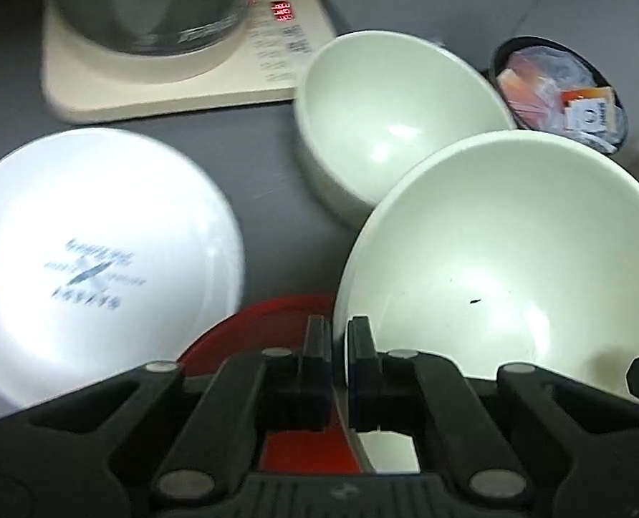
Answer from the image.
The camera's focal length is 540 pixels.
| pixel (x=149, y=22) camera range | 28.3 cm |
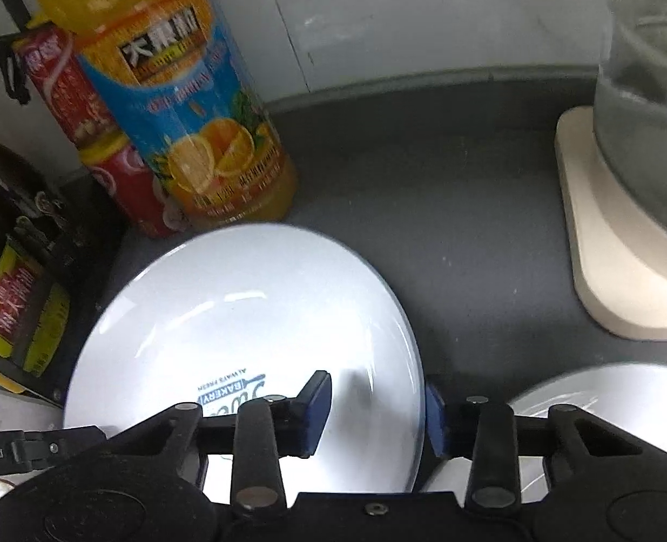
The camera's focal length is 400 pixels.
| pixel (x=110, y=426) camera range | 19.3 cm |
